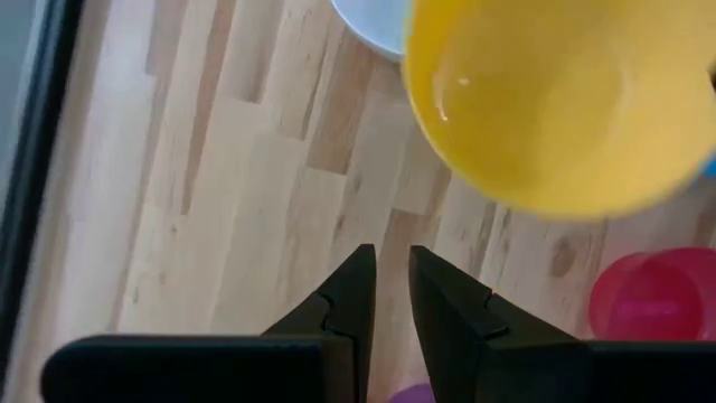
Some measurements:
Question: does the tool need to go right to center on the yellow bowl at pixel [561, 90]
Reply YES or NO.
Answer: YES

Question: I need to know whether the white bowl at pixel [371, 22] is less than 30cm from the hand's fingertips. Reply YES or NO.
Answer: YES

Question: In the end effector frame, what up/down move lines me up with the yellow bowl at pixel [561, 90]? Reply in plain English.
Answer: Move 4.9cm up.

Question: Along the viewing direction, how far away is the yellow bowl at pixel [561, 90]? Reply in plain English.
Answer: It's 15.9cm away.

